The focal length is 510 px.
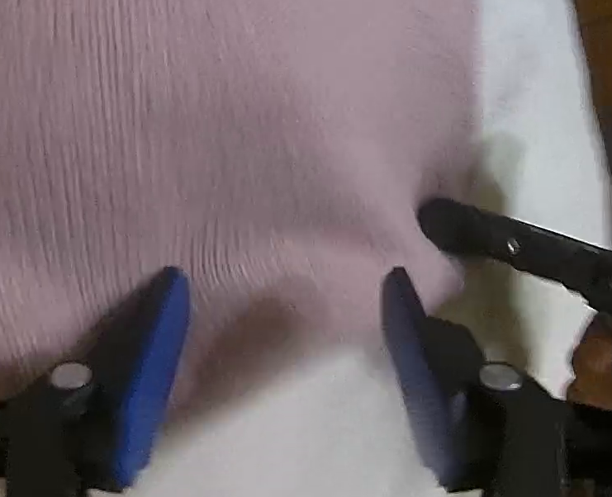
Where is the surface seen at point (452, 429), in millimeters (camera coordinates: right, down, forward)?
(25, 32, 81)

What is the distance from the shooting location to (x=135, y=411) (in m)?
0.08

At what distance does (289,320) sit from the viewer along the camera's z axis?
0.15 meters

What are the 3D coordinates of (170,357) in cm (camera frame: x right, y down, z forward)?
(-2.9, 2.4, 10.6)

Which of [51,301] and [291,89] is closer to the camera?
[51,301]

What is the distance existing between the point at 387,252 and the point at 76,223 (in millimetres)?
111

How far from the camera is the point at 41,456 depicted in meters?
0.07

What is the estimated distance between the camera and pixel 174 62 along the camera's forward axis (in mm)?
120

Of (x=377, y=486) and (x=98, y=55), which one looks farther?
(x=377, y=486)

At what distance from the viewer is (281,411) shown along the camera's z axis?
149mm

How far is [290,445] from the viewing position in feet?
0.49

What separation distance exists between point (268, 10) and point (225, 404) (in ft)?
0.38

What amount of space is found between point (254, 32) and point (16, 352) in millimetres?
108

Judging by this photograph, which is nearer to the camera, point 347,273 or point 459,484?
point 459,484

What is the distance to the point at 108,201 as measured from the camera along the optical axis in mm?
111

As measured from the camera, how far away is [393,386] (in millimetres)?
184

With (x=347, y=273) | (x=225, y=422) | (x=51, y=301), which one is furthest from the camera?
(x=347, y=273)

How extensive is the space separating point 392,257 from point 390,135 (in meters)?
0.05

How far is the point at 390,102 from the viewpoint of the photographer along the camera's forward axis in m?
0.19

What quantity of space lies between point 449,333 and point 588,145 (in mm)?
474

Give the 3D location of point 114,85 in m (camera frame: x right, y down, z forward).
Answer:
(-0.045, -0.037, 0.109)

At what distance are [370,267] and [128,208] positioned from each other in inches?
3.52

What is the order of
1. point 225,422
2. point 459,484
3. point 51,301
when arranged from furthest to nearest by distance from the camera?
point 225,422
point 51,301
point 459,484
